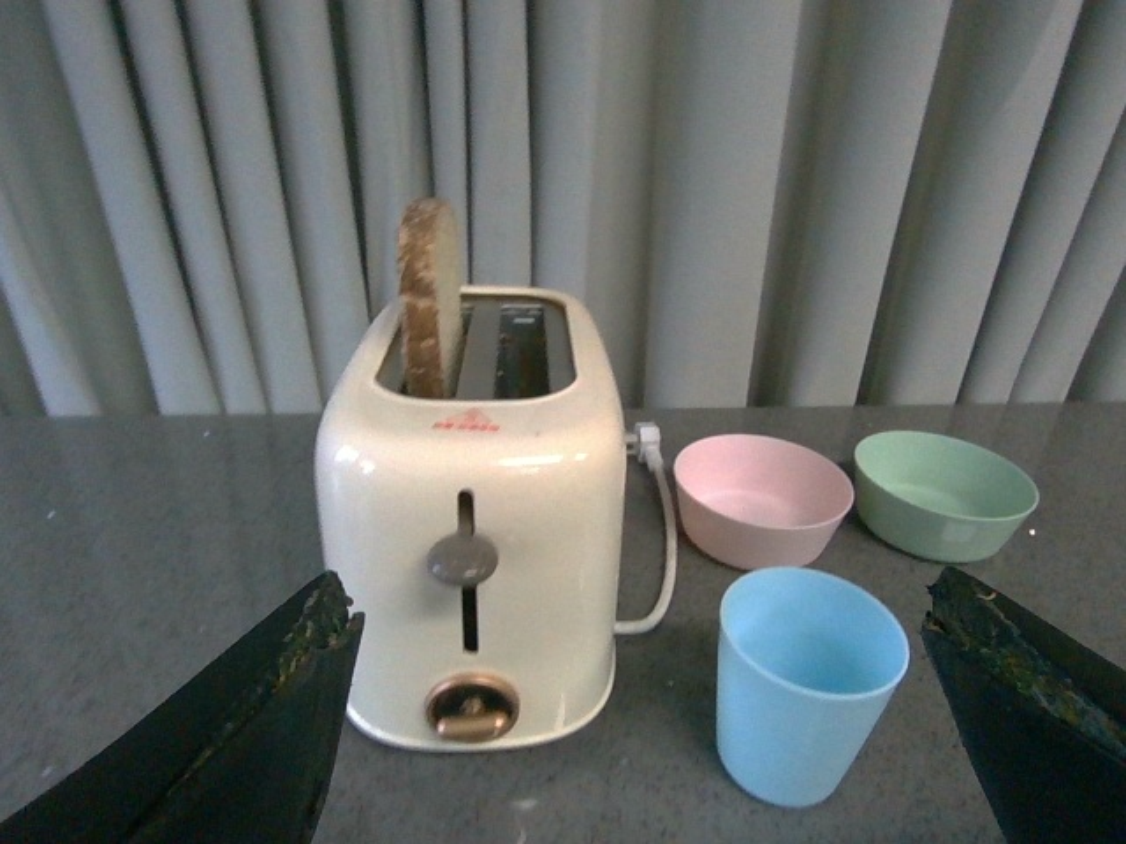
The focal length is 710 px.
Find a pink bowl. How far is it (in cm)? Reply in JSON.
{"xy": [764, 502], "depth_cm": 51.2}
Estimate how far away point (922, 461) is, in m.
0.533
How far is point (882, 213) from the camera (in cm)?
57.2
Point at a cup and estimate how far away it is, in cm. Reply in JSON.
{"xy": [815, 654], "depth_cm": 32.6}
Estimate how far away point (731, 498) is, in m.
0.515
